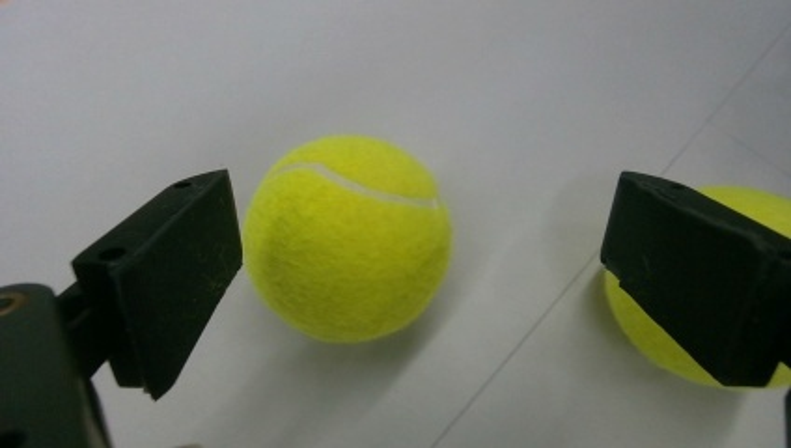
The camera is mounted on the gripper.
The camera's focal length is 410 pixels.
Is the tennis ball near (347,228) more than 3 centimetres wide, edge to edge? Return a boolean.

true

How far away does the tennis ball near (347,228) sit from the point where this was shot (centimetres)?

roughly 10.5 centimetres

